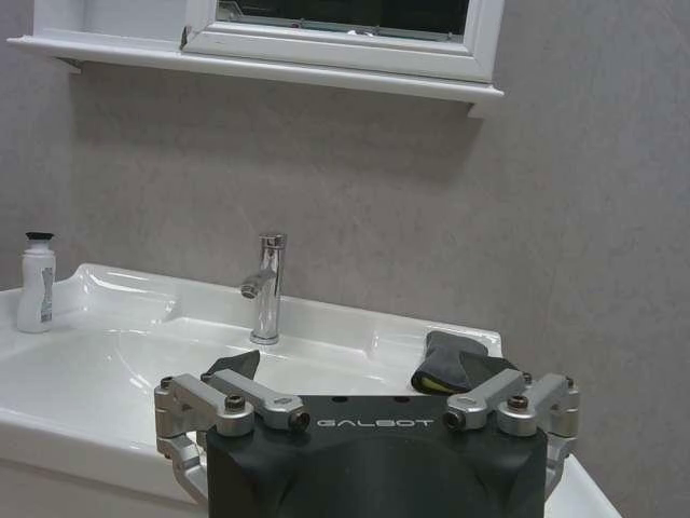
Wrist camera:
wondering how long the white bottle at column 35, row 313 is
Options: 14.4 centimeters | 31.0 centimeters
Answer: 14.4 centimeters
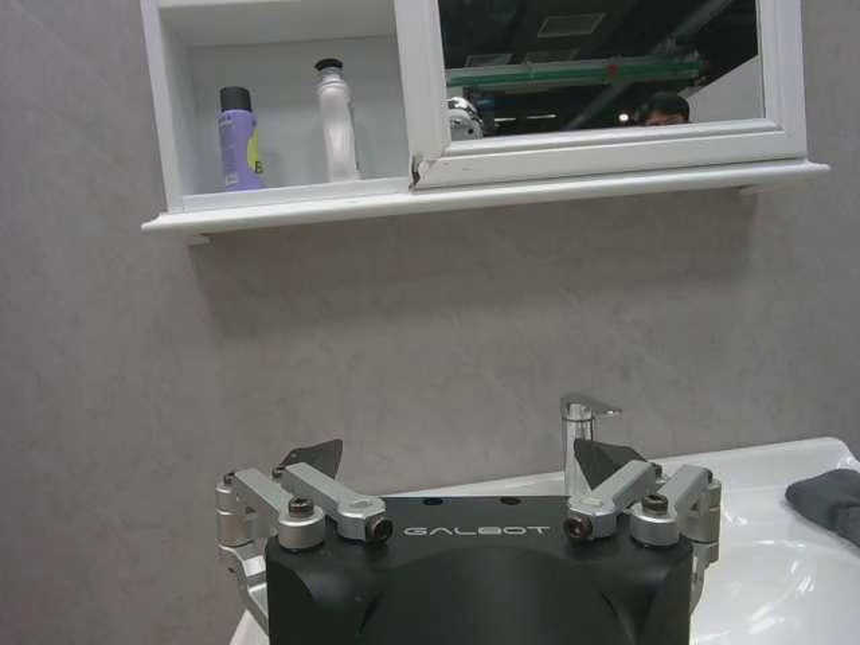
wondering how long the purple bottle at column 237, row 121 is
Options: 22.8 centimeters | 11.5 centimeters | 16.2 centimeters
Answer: 11.5 centimeters
